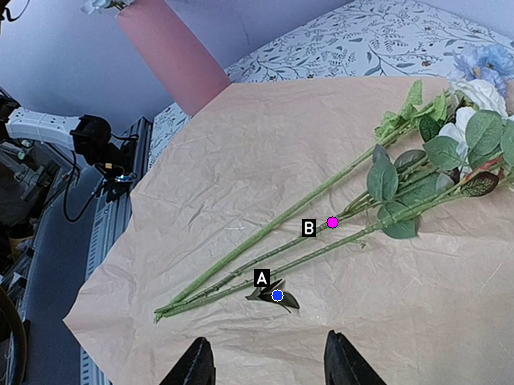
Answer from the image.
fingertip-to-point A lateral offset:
1.0 cm to the right
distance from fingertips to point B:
20.0 cm
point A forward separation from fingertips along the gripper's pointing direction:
14.1 cm
